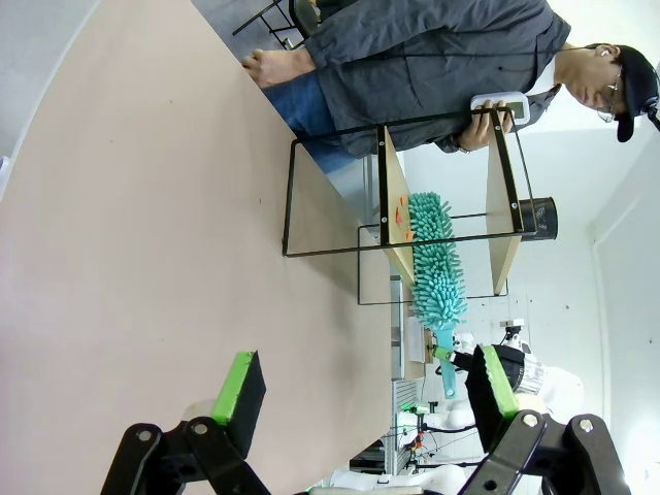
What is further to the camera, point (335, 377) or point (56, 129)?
point (335, 377)

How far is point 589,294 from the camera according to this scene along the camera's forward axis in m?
3.055

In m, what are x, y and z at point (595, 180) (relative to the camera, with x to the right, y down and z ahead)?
(2.162, -0.587, 2.460)

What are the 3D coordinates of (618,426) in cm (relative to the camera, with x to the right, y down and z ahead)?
(263.8, 158.7, 240.4)

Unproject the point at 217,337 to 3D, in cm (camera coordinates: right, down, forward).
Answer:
(-12.2, 9.1, 38.4)

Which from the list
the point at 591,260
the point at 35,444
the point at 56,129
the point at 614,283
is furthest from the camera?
the point at 591,260

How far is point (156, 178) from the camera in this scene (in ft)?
1.039

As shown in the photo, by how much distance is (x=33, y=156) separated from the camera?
194mm

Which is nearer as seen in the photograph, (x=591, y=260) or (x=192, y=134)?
(x=192, y=134)

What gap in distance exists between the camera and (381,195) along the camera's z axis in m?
0.517

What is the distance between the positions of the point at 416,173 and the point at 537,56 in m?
2.322

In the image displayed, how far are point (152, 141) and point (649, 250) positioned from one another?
3.209 meters

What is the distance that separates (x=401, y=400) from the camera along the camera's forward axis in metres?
2.253

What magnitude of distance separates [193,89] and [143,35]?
9.0 centimetres

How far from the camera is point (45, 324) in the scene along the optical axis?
0.197 metres

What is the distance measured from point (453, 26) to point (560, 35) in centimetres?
25.9

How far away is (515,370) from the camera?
0.644 meters

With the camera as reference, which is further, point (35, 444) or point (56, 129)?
point (56, 129)

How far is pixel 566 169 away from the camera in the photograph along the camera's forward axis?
2.426m

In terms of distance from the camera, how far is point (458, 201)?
3125 millimetres

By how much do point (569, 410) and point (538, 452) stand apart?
0.739 metres

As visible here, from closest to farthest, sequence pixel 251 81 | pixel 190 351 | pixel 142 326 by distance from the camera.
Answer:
pixel 142 326 < pixel 190 351 < pixel 251 81

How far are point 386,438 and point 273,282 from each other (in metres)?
1.810
